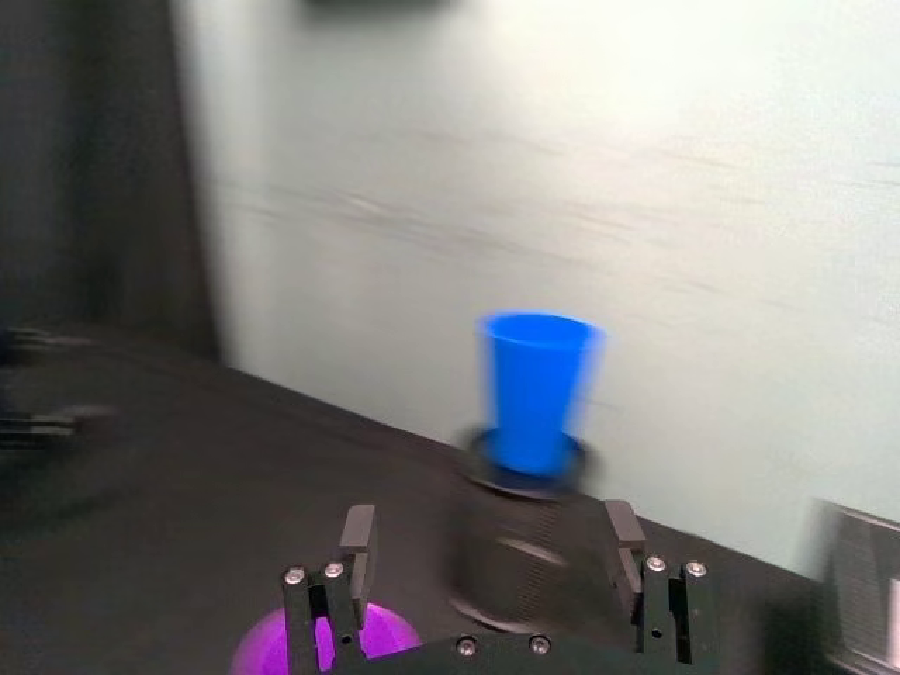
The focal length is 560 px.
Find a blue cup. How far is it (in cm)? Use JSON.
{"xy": [539, 352], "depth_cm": 28.5}
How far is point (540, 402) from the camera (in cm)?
29.8
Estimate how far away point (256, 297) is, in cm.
104.0
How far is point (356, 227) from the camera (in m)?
0.880
